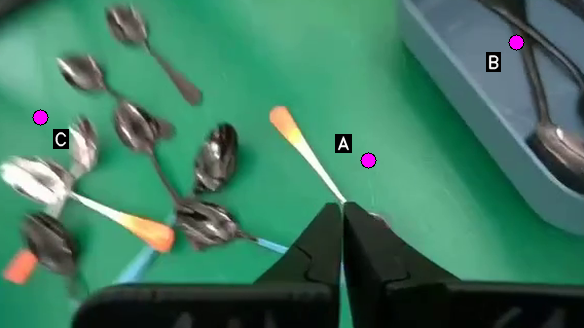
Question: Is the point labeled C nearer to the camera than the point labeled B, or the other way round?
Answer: In this photo, of the point labeled B and the point labeled C, the one closer to the camera is the point labeled B.

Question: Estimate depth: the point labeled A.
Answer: The point labeled A is at a depth of 0.28 meters.

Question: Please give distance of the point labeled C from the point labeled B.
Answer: Measured point to point, the point labeled C and the point labeled B are 0.49 meters apart.

